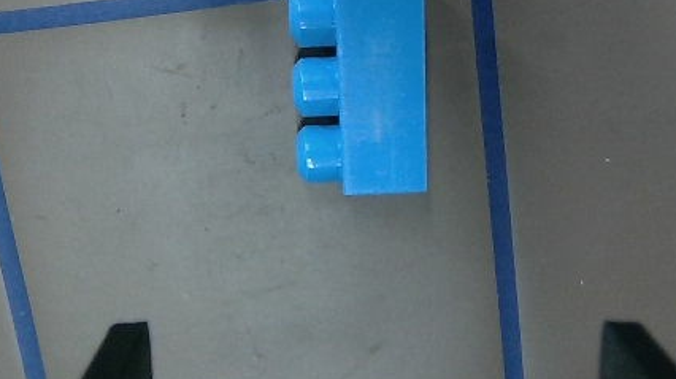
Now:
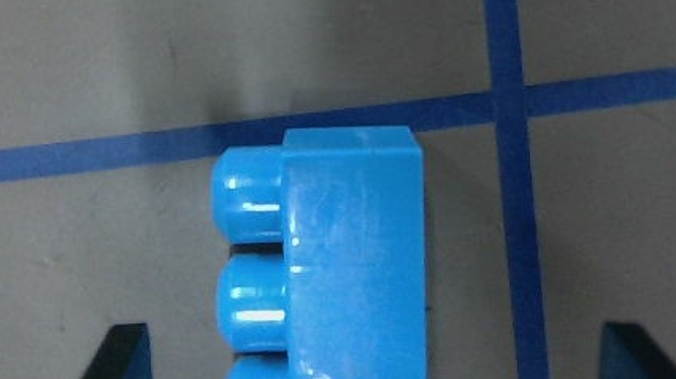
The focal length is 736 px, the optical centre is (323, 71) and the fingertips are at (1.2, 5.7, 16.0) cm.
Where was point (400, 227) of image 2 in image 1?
[411, 32]
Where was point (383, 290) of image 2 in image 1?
[400, 73]
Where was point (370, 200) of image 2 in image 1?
[392, 15]
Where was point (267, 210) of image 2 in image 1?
[325, 27]
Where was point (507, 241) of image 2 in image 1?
[476, 52]
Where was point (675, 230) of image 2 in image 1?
[586, 43]
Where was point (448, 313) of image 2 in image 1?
[437, 99]
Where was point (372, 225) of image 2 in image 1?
[393, 32]
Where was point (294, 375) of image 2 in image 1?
[344, 127]
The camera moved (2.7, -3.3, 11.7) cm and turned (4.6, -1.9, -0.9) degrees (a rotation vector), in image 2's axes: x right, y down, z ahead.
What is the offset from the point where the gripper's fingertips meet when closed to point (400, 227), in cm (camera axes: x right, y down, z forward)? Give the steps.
Same point in image 1: (411, 32)
Lens distortion: small
With the camera's turn undone = (411, 32) rotated by (-4.6, 1.9, 0.9) degrees = (436, 93)
Parallax in y = 93 - 227 = -134 px
Pixels from centre = 93 - 71 = 22 px
Depth = (focal length * move down - pixels from centre * move ahead) / parallax = (736 * (-3.3) - 22 * 11.7) / (-134) = (-2428.8 - 257.4) / (-134) = -2686.2 / (-134) = 20.0 cm
Right of the camera = (x - centre x) * depth / focal length = (400 - 323) * 20.0 / 736 = 2.1 cm
Down from the camera = (y - centre y) * depth / focal length = (227 - 71) * 20.0 / 736 = 4.2 cm
From the fingertips = (right, down, depth) - fingertips = (2.1, 4.2, 20.0) - (1.2, 5.7, 16.0) = (0.9, -1.5, 4.0) cm
Is that point where the fingertips would close? no
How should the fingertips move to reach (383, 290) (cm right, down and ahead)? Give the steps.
Same point in image 1: (400, 73)
Lens distortion: small
With the camera's turn undone = (400, 73) rotated by (-4.6, 1.9, 0.9) degrees = (425, 134)
Parallax in y = 134 - 290 = -156 px
Pixels from centre = 134 - 71 = 63 px
Depth = (focal length * move down - pixels from centre * move ahead) / parallax = (736 * (-3.3) - 63 * 11.7) / (-156) = (-2428.8 - 737.1) / (-156) = -3165.9 / (-156) = 20.3 cm
Right of the camera = (x - centre x) * depth / focal length = (383 - 323) * 20.3 / 736 = 1.7 cm
Down from the camera = (y - centre y) * depth / focal length = (290 - 71) * 20.3 / 736 = 6.0 cm
From the fingertips = (right, down, depth) - fingertips = (1.7, 6.0, 20.3) - (1.2, 5.7, 16.0) = (0.5, 0.3, 4.3) cm
Is that point where the fingertips would close? no
